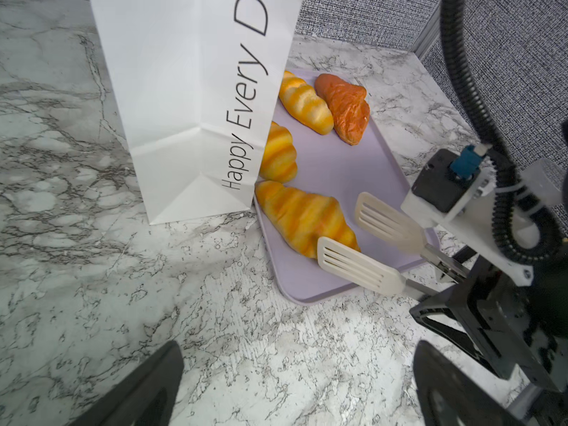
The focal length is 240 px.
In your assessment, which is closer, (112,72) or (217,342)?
(112,72)

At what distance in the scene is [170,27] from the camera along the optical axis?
12.5cm

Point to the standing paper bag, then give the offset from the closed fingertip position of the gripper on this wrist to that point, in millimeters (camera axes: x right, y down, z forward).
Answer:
[181, 110], offset (-73, -117, 73)

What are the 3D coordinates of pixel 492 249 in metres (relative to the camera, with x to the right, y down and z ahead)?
(0.136, 0.022, 0.148)

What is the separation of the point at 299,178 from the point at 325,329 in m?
0.189

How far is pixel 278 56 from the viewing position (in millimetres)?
154

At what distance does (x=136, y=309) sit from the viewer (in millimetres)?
225

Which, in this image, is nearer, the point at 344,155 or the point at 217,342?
the point at 217,342

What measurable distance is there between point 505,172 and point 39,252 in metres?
0.368

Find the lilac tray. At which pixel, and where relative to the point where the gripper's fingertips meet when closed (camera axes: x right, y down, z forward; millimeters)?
(346, 162), offset (100, -130, 294)

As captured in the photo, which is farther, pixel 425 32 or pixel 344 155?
pixel 425 32

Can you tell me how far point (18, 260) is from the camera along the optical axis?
219mm

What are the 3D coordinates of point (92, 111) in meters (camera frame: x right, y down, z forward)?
(-0.233, -0.116, 0.305)

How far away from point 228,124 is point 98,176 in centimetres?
18.0

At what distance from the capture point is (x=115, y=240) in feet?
0.807

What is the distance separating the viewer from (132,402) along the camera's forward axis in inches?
2.74

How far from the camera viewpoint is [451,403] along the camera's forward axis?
0.197 ft

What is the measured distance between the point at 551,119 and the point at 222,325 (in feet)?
2.492

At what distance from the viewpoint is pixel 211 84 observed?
0.524 ft
